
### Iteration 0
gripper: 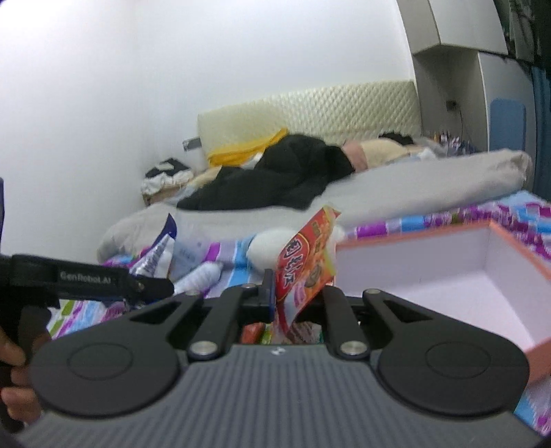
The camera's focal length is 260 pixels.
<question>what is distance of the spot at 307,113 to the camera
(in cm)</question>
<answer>~186.3 centimeters</answer>

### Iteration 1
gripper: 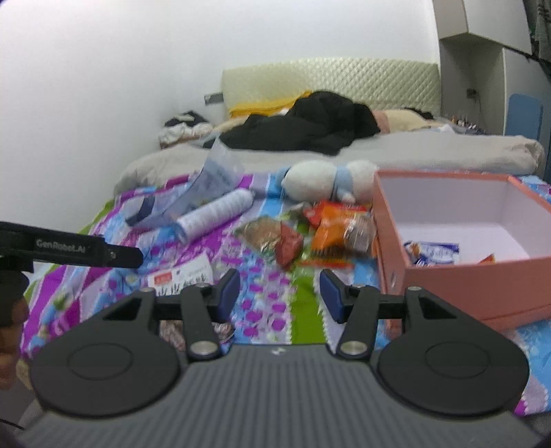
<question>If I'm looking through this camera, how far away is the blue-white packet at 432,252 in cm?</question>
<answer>~37.2 centimeters</answer>
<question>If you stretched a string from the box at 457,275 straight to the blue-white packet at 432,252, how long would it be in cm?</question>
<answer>~19.4 centimeters</answer>
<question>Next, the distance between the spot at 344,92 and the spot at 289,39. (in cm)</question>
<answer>~64.3 centimeters</answer>
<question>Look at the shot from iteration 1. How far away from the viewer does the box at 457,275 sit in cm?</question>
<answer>~19.8 centimeters</answer>
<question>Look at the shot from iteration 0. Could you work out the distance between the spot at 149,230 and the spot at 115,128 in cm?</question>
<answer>~124.8 centimeters</answer>
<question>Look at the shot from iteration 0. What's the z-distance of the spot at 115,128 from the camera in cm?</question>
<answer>~154.8 centimeters</answer>
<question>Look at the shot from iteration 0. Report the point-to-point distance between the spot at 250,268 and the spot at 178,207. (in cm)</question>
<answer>~54.1 centimeters</answer>
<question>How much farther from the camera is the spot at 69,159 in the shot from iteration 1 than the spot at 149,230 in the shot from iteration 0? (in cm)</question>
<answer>14.5 centimeters</answer>
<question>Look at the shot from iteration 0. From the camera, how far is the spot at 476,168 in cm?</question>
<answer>~76.8 centimeters</answer>
